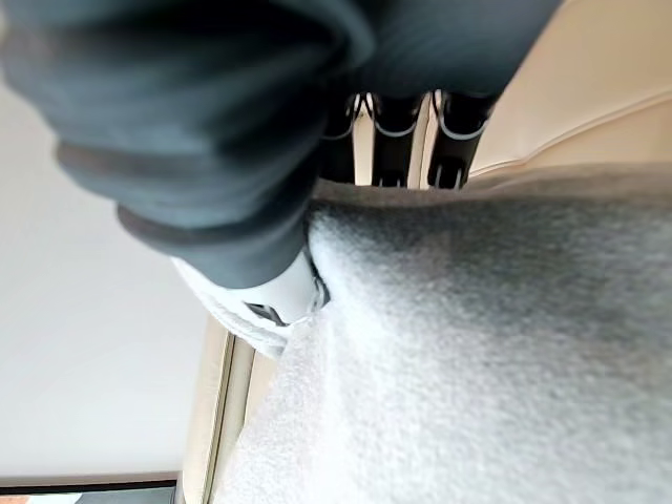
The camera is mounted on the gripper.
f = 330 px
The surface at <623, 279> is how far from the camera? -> Roughly 0.075 m.
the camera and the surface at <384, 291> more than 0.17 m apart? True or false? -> False.
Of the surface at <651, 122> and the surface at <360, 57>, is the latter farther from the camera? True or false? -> False.
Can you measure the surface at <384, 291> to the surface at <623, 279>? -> Roughly 0.053 m.
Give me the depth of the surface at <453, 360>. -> Roughly 0.089 m.
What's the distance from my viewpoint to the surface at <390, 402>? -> Roughly 0.096 m.
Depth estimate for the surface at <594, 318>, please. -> Roughly 0.077 m.
